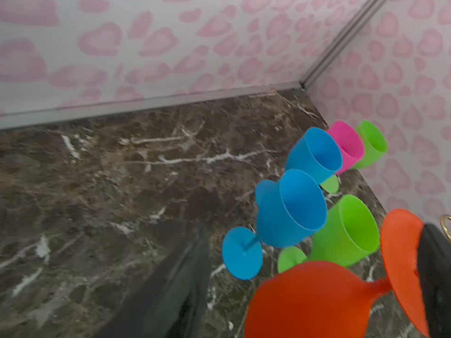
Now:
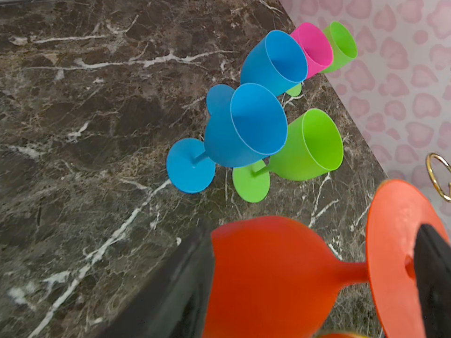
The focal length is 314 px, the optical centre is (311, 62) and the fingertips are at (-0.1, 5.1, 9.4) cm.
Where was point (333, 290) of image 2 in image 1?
[363, 309]
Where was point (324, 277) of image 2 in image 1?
[355, 297]
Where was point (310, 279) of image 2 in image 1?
[345, 299]
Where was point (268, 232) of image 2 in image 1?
[305, 276]
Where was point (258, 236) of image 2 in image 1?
[295, 280]
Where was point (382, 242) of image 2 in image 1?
[395, 258]
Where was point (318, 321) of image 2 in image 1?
out of view
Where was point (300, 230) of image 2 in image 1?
[337, 270]
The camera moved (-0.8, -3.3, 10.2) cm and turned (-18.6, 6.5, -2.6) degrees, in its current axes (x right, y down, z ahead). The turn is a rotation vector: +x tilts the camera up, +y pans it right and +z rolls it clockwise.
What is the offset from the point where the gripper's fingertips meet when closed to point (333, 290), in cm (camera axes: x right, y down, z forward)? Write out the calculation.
Same point in image 1: (363, 309)
Lens distortion: small
Without the rotation = (363, 309) rotated by (18.6, -6.5, 2.6) degrees = (314, 173)
Parallax in y = 173 - 290 = -117 px
Pixels from centre = 173 - 62 = 111 px
Depth = (focal length * move down - pixels from centre * move ahead) / parallax = (314 * (-3.3) - 111 * 10.2) / (-117) = (-1036.2 - 1132.2) / (-117) = -2168.4 / (-117) = 18.5 cm
Right of the camera ~ 1.3 cm
Down from the camera ~ 12.6 cm
From the fingertips = (right, down, depth) - fingertips = (1.3, 12.6, 18.5) - (-0.1, 5.1, 9.4) = (1.4, 7.5, 9.1) cm
Is that point where the fingertips would close? no
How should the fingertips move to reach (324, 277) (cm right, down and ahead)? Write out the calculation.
Same point in image 1: (355, 297)
Lens distortion: small
Without the rotation = (355, 297) rotated by (18.6, -6.5, 2.6) degrees = (308, 165)
Parallax in y = 165 - 277 = -112 px
Pixels from centre = 165 - 62 = 103 px
Depth = (focal length * move down - pixels from centre * move ahead) / parallax = (314 * (-3.3) - 103 * 10.2) / (-112) = (-1036.2 - 1050.6) / (-112) = -2086.8 / (-112) = 18.6 cm
Right of the camera ~ 0.8 cm
Down from the camera ~ 11.9 cm
From the fingertips = (right, down, depth) - fingertips = (0.8, 11.9, 18.6) - (-0.1, 5.1, 9.4) = (0.9, 6.8, 9.2) cm
Is that point where the fingertips would close? no
